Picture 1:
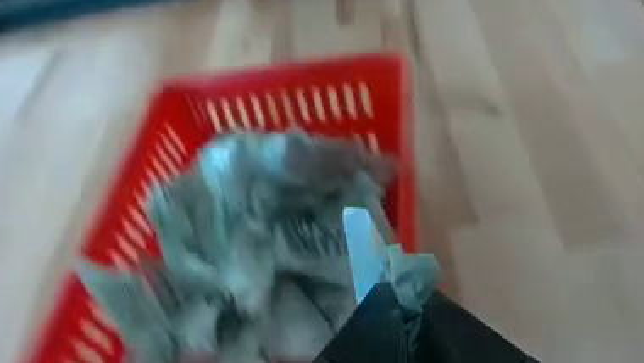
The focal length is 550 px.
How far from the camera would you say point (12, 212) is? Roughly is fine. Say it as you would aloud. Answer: thirty centimetres
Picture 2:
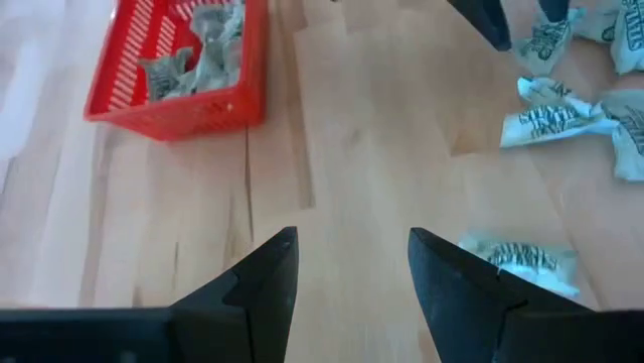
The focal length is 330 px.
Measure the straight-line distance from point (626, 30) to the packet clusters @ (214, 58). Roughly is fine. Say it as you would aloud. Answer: twenty-seven centimetres
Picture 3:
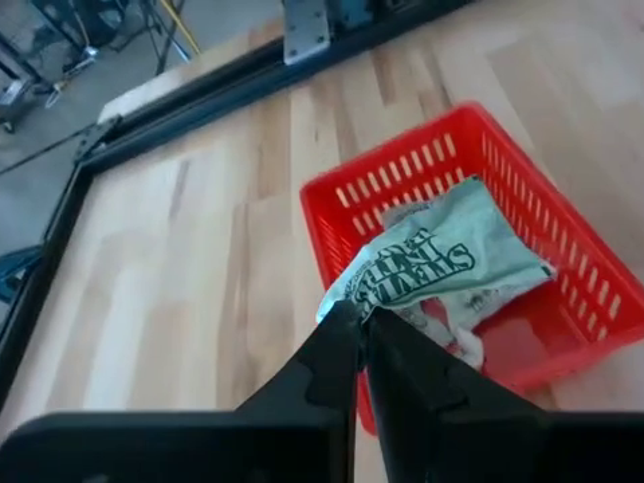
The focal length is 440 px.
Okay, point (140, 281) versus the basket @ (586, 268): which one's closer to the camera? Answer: the basket @ (586, 268)
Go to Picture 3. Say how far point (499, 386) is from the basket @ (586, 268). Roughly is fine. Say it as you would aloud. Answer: fourteen centimetres
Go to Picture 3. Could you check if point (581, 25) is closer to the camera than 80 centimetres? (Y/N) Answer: Y
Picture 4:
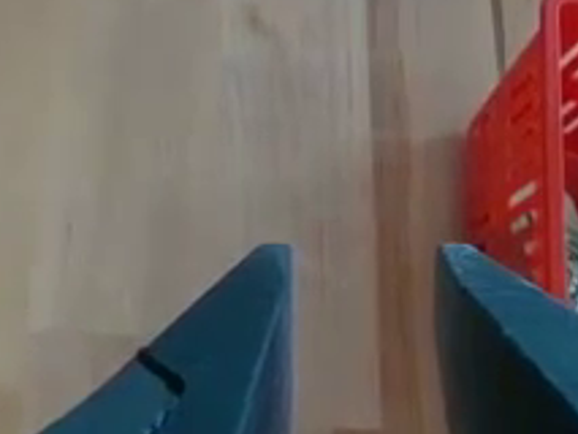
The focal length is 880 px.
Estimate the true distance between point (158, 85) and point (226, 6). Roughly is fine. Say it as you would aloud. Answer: three centimetres
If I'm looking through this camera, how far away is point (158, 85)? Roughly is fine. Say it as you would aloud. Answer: twenty-three centimetres
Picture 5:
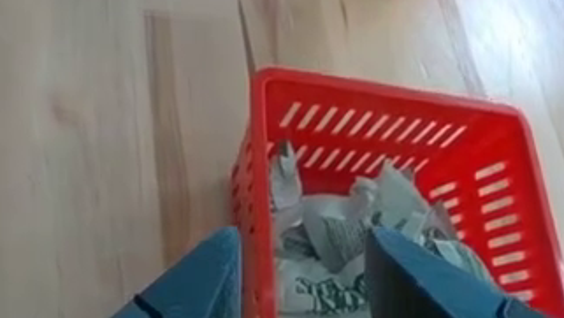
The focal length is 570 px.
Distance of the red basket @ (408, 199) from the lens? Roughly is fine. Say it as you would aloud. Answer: twenty centimetres
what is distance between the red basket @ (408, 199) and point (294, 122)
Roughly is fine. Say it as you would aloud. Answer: five centimetres
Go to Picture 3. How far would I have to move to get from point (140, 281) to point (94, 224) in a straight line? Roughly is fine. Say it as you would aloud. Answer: thirteen centimetres
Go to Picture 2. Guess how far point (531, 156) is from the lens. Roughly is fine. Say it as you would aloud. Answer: nineteen centimetres
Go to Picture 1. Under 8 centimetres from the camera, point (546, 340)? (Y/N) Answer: N
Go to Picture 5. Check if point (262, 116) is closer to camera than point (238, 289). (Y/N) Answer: N
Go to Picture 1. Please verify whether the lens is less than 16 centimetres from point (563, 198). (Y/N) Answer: N
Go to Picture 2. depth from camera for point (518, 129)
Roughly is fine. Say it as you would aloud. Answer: nineteen centimetres
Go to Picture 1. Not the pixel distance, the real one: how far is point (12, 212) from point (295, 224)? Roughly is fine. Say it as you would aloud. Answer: nineteen centimetres
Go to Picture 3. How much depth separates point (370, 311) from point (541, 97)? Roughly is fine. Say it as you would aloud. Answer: nineteen centimetres
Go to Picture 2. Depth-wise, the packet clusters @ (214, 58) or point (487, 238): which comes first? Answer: point (487, 238)
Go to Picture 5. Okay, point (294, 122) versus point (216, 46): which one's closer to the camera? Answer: point (294, 122)
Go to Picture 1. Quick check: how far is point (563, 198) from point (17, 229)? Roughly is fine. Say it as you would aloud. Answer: twenty-seven centimetres
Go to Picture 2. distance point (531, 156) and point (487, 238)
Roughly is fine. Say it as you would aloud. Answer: six centimetres
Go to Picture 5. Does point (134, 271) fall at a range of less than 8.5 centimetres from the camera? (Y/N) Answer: N
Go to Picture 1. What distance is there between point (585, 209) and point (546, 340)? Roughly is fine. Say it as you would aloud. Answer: six centimetres
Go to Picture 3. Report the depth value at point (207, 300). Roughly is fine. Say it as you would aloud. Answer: thirty-two centimetres
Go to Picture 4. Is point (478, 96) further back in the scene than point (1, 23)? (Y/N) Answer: Y
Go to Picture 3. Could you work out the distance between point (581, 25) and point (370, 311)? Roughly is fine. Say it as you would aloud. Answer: thirty-three centimetres
